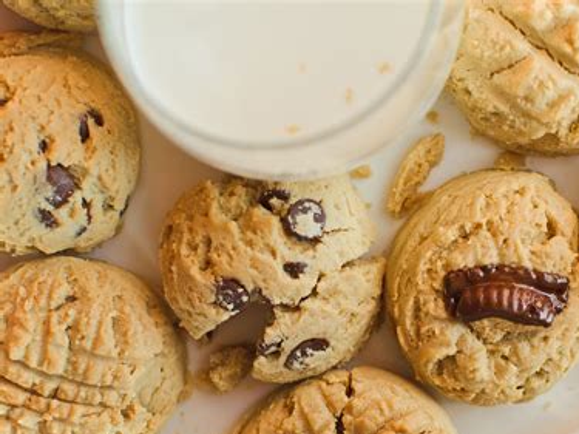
Operator: Let me know the depth of the cookie crumb @ (414, 175). In cm, please.
Robot: The cookie crumb @ (414, 175) sits about 33.9 centimeters away.
Operator: Along whichever side is longest, how long is the cookie crumb @ (414, 175)? In cm, please.
Robot: I'd guess 2.2 centimeters.
